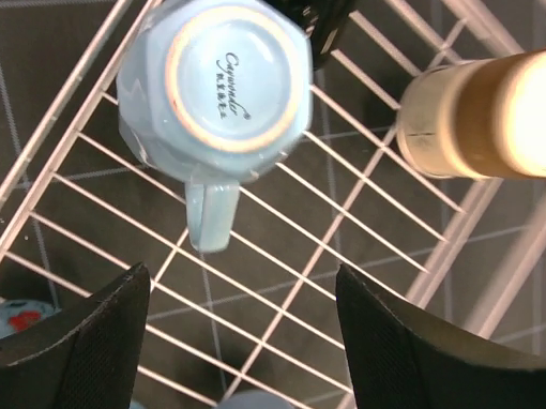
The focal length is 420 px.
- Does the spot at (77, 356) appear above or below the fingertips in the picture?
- Below.
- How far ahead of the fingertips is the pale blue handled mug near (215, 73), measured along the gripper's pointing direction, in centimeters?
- Approximately 4.6cm.
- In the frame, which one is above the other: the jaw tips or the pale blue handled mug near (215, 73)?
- The pale blue handled mug near (215, 73).
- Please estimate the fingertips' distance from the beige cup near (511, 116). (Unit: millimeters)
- Approximately 163mm.
